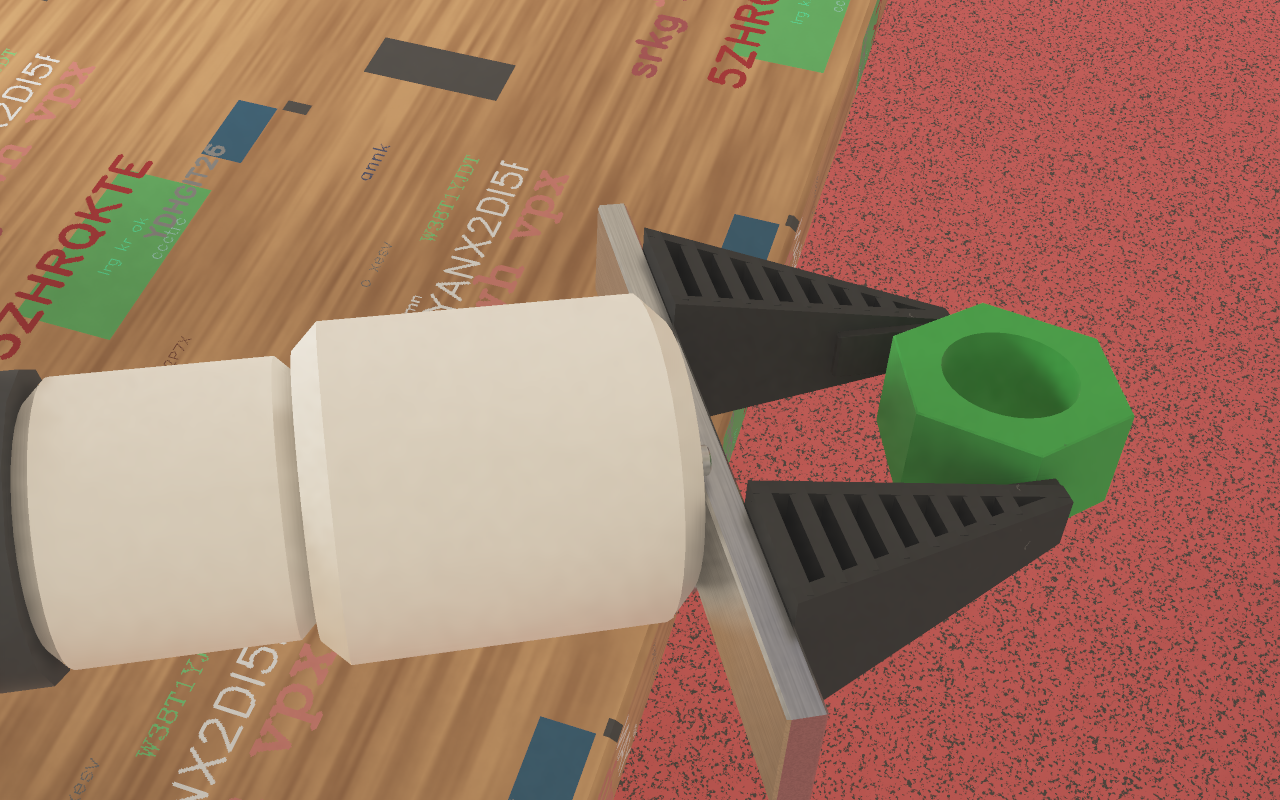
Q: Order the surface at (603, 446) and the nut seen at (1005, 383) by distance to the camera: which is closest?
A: The surface at (603, 446)
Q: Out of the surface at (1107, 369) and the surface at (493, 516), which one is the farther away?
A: The surface at (1107, 369)
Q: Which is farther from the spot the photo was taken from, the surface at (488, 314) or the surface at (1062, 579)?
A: The surface at (1062, 579)
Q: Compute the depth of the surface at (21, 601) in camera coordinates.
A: 0.202 m
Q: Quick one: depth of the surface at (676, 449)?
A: 0.213 m
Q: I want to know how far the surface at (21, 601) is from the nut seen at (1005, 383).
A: 0.175 m
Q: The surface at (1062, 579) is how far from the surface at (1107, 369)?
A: 0.864 m
